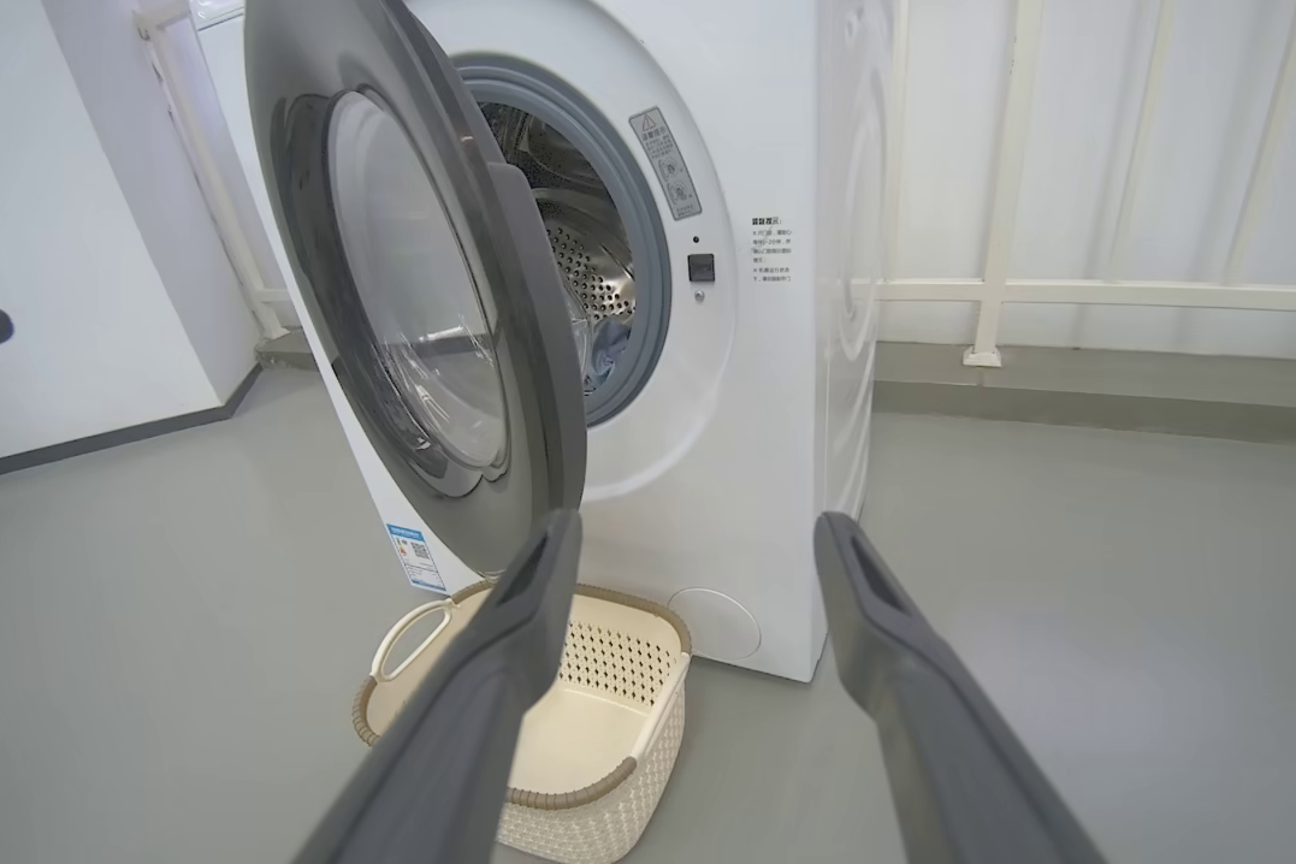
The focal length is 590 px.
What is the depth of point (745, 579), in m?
0.58
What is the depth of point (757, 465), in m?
0.51
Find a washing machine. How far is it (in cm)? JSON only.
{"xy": [672, 342], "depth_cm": 51.0}
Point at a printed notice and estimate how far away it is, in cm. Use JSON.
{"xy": [650, 128], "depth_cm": 43.2}
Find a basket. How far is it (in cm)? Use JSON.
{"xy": [602, 729], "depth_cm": 61.8}
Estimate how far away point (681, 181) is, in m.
0.44
